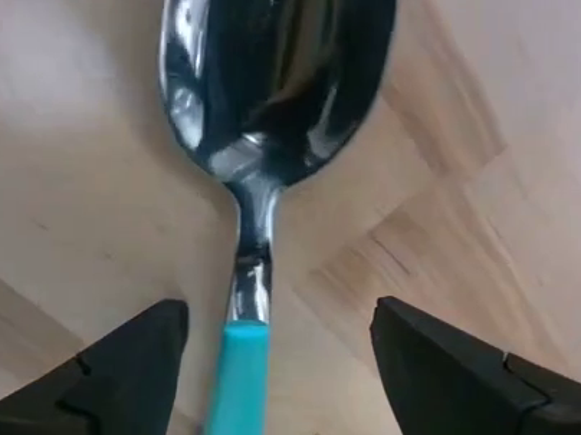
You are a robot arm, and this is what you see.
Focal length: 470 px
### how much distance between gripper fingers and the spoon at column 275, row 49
6.0 cm

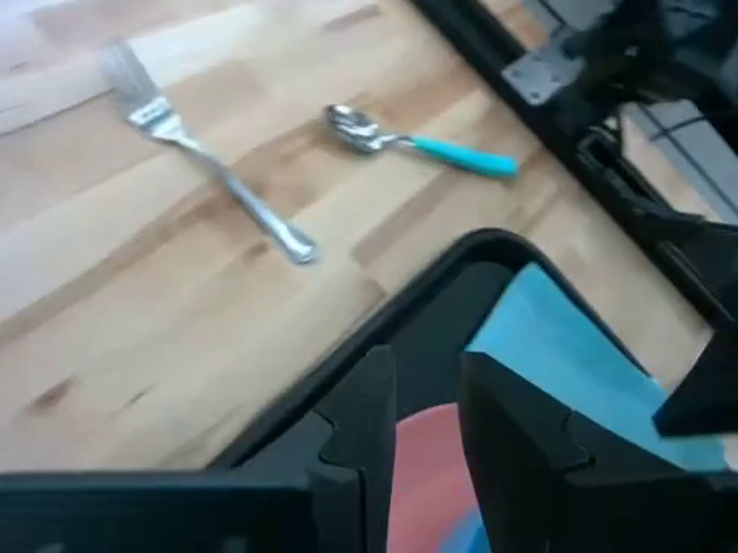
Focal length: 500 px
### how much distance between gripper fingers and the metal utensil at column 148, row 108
32.2 cm

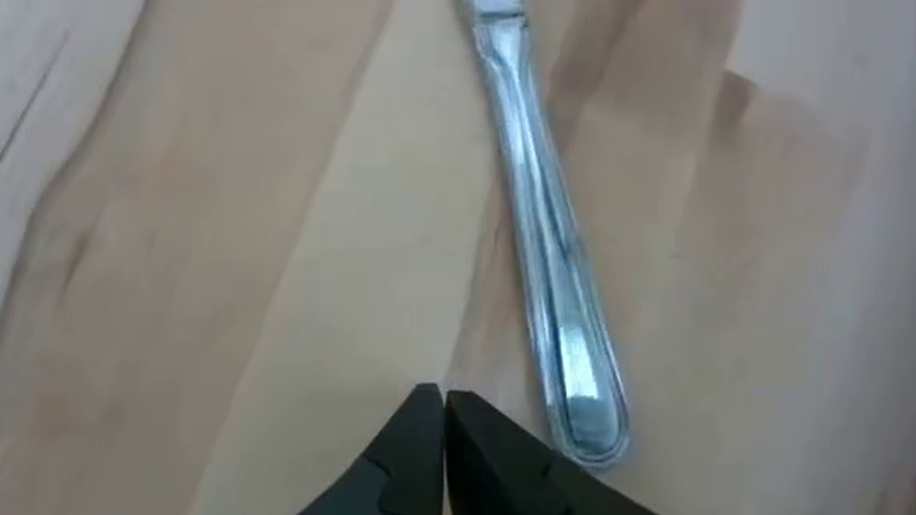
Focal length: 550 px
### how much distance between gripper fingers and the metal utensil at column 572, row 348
4.1 cm

